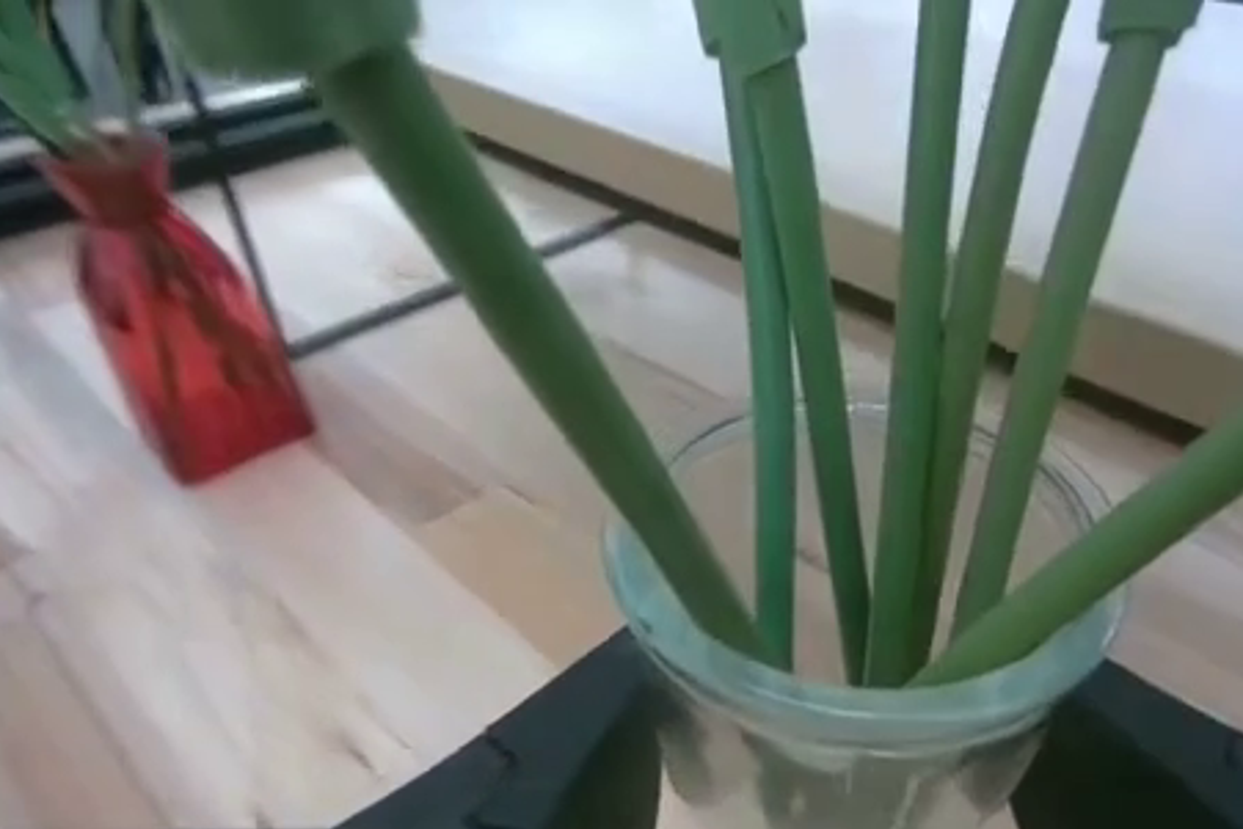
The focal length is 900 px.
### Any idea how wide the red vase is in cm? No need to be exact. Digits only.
5

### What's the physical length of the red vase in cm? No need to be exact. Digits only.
11

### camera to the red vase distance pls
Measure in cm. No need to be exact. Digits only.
30

